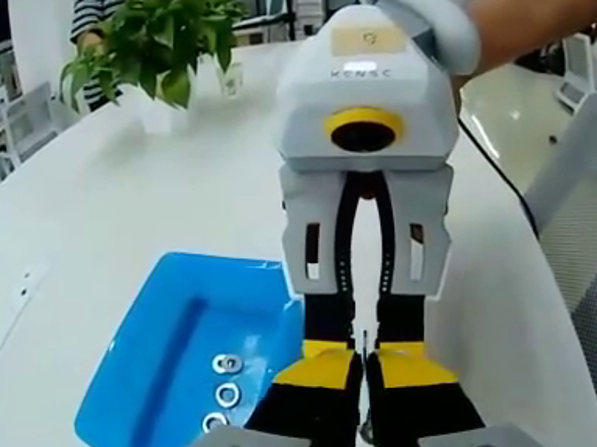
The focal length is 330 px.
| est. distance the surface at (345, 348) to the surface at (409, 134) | 9.7 cm |
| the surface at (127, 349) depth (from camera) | 20.1 cm |
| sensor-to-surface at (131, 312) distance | 21.2 cm |
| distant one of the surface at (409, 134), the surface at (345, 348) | the surface at (345, 348) |
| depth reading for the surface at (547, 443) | 13.1 cm |
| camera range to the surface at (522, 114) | 245.7 cm |
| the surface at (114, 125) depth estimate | 77.9 cm |
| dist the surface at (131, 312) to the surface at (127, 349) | 2.8 cm |
